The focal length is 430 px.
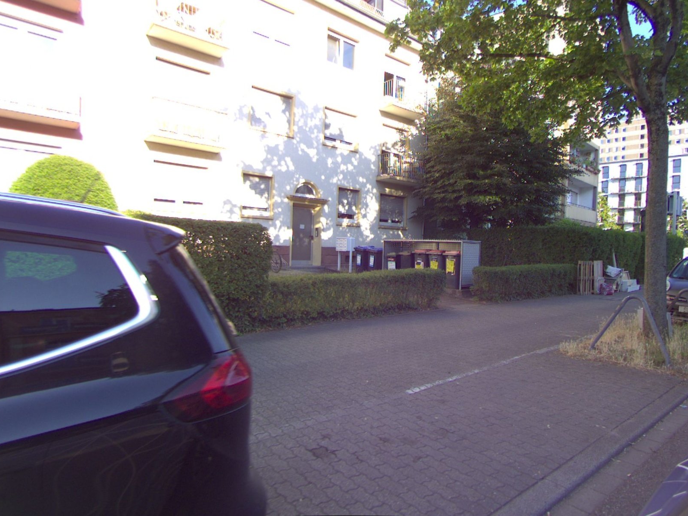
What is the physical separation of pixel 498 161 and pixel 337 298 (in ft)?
32.1

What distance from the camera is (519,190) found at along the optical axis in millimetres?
15976

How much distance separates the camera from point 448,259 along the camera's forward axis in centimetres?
1225

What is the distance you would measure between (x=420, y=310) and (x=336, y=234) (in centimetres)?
834

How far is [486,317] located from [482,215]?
11796 mm

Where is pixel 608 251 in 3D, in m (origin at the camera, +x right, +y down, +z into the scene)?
(9.92, -0.22, 15.87)

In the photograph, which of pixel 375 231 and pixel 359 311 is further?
pixel 375 231

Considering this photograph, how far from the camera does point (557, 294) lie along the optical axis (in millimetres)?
13480

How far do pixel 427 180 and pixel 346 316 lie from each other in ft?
38.4

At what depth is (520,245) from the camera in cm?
1655

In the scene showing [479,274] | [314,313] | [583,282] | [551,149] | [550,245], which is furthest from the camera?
[551,149]

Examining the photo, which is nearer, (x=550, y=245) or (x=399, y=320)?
(x=399, y=320)

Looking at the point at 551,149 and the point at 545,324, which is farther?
the point at 551,149

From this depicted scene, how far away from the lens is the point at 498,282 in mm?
11305

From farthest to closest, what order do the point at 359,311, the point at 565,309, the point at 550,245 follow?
the point at 550,245
the point at 565,309
the point at 359,311

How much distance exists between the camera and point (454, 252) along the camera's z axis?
12015 millimetres

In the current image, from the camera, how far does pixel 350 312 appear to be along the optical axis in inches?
330

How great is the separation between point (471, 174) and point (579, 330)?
10.1 m

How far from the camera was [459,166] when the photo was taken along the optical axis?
16.5m

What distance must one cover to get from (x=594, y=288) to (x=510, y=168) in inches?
207

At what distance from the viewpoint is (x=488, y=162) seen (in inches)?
651

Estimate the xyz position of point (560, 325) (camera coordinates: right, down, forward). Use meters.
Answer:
(4.15, 1.25, 8.16)

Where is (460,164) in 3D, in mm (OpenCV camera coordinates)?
(4786, -3708, 17421)
